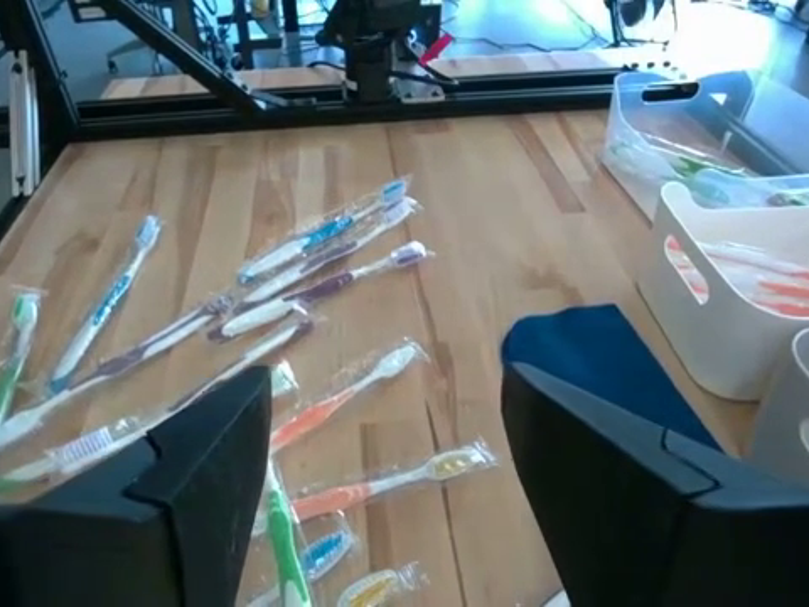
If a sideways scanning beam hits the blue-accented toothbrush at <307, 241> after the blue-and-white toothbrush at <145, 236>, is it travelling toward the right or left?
right

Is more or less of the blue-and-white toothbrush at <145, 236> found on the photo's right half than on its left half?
less

